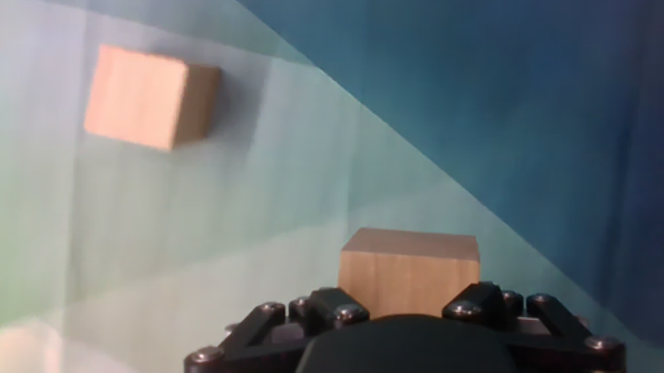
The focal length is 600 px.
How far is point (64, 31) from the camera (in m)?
0.457
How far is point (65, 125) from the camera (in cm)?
46.3
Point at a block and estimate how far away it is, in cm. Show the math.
Pixel: (151, 100)
Edge pixels: (142, 145), (161, 56)
Span in pixels = √((161 − 142)² + (145 − 56)²) = 91 px
Actual span ≈ 6.1 cm
Distance = focal length × actual span ÷ span in pixels = 600 × 6.1 ÷ 91 = 40.2 cm
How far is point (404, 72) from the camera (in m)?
0.452
